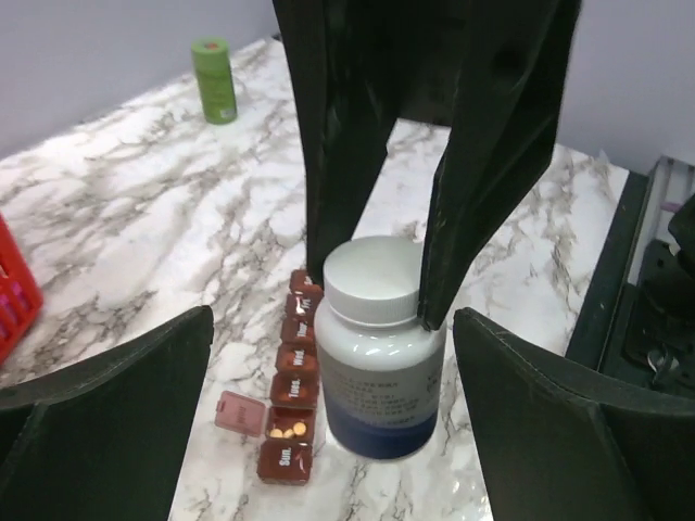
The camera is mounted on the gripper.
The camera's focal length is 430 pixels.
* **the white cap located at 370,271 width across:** 1.2 inches.
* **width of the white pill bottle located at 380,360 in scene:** 1.8 inches.
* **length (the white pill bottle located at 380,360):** 3.5 inches.
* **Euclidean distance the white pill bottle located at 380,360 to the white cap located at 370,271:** 1.2 inches.
